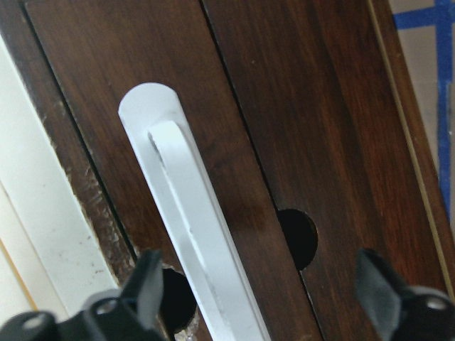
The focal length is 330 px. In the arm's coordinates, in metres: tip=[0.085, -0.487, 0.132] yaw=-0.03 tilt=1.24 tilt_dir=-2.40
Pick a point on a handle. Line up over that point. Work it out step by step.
Handle: pixel (191, 220)
Going straight down, the gripper lands at: (257, 250)
Error right in the image ≈ -0.014 m
Error up in the image ≈ 0.025 m
Image right, in the arm's axes = (cos(yaw), sin(yaw)) = (cos(-0.03), sin(-0.03)) = (1.000, -0.030)
Image up, in the arm's axes = (-sin(yaw), cos(yaw)) = (0.030, 1.000)
Move = error right × image right + error up × image up = -0.014 × (1.000, -0.030) + 0.025 × (0.030, 1.000) = (-0.013, 0.025) m
New position = tip + move = (0.085, -0.487) + (-0.013, 0.025) = (0.072, -0.462) m
Distance to move = √((-0.013)² + 0.025²) = 0.028 m
Already lined up (within 0.02 m)? 0.028 ≥ 0.02, so no
